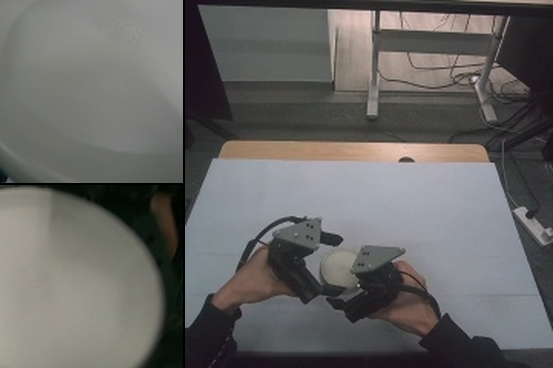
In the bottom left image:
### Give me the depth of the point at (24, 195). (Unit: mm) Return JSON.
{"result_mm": 117}

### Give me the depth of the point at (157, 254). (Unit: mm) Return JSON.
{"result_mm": 135}

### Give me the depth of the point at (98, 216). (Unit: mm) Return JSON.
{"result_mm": 123}

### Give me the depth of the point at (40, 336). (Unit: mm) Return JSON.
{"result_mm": 87}

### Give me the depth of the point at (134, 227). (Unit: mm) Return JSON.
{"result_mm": 136}

